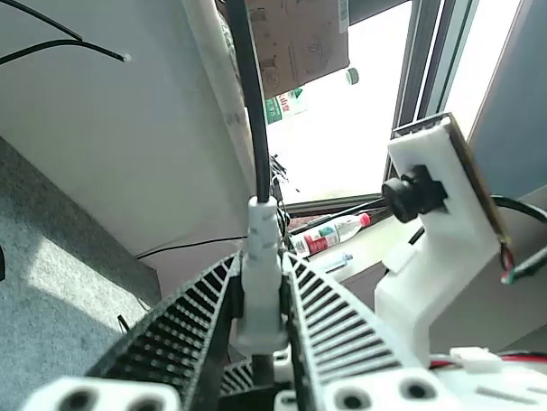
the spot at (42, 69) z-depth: 16.8 in
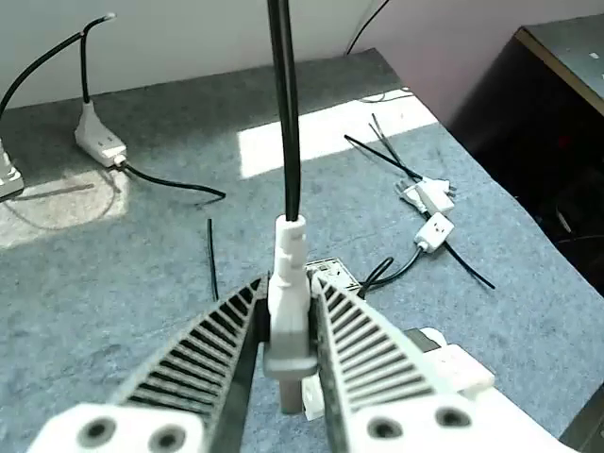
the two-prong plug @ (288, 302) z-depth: 5.0 in
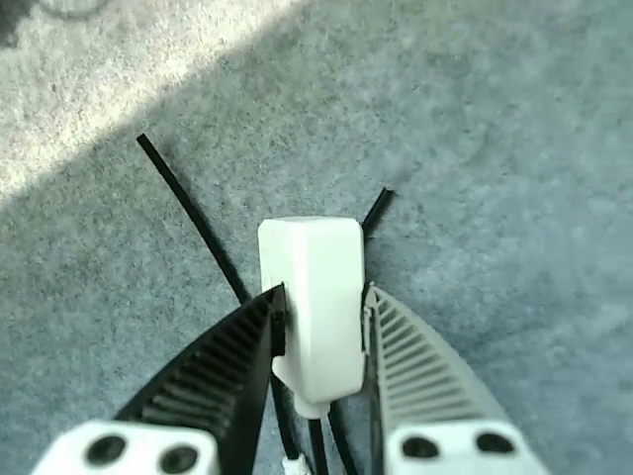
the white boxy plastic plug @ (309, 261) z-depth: 4.7 in
